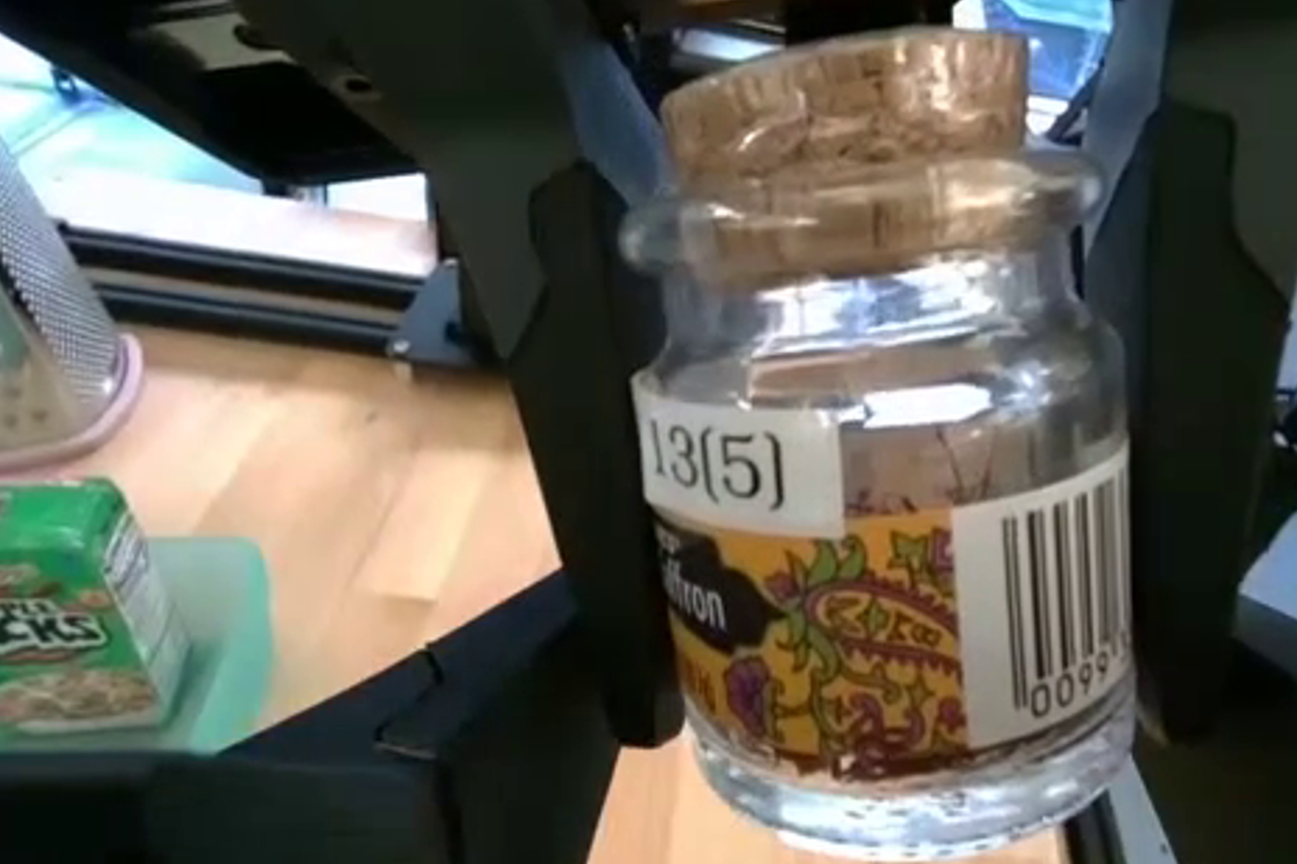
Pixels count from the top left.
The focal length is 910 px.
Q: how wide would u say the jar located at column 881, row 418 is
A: The width of the jar located at column 881, row 418 is 3.9 cm.
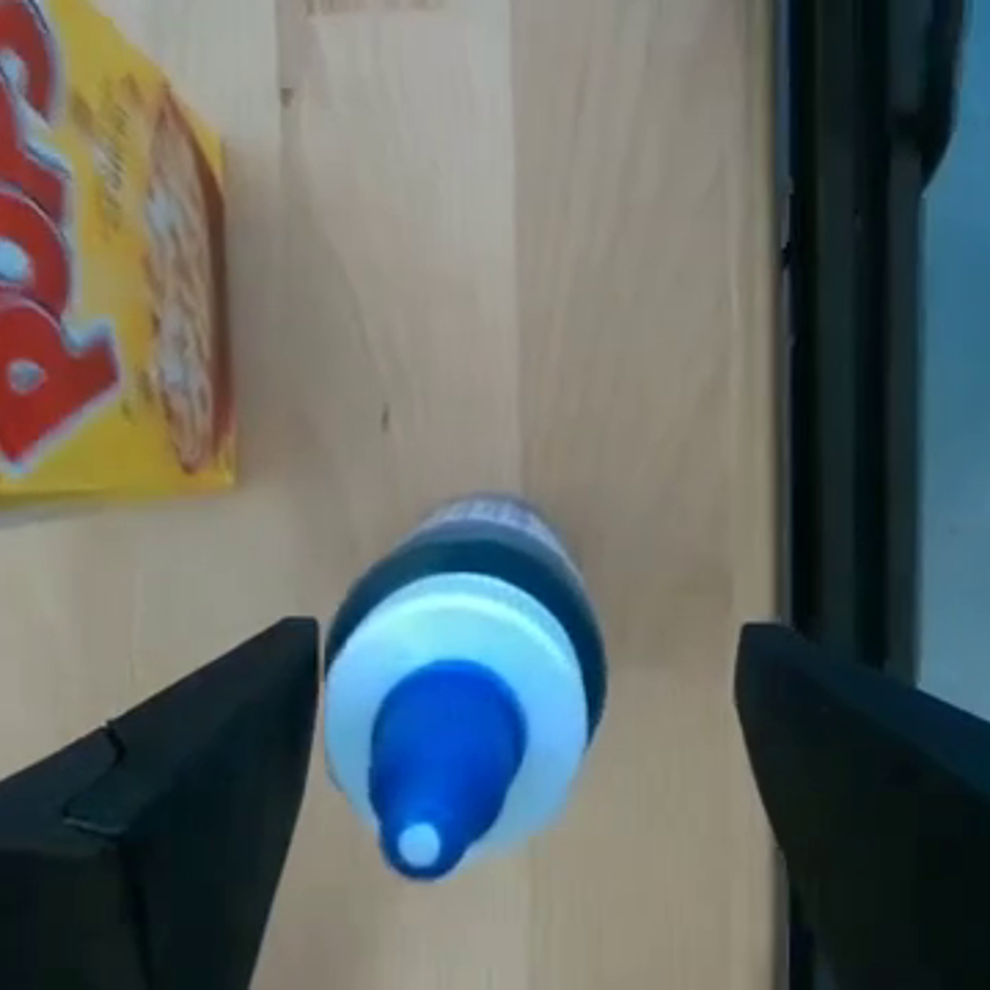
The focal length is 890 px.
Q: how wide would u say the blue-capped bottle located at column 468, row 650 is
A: The width of the blue-capped bottle located at column 468, row 650 is 3.5 cm.
